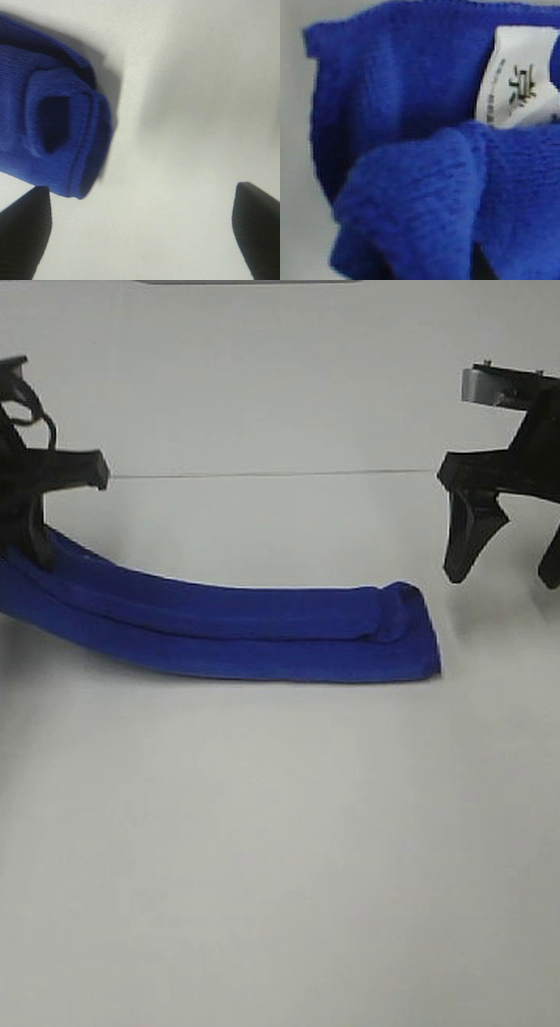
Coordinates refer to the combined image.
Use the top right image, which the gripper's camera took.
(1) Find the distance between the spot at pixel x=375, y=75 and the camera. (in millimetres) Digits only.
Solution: 169
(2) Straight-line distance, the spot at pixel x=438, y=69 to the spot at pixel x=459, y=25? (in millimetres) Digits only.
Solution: 11
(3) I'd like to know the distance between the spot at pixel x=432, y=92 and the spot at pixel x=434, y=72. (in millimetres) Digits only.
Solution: 5
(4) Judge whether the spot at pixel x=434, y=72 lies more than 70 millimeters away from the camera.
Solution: Yes
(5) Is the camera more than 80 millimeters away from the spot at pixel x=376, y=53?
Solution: Yes
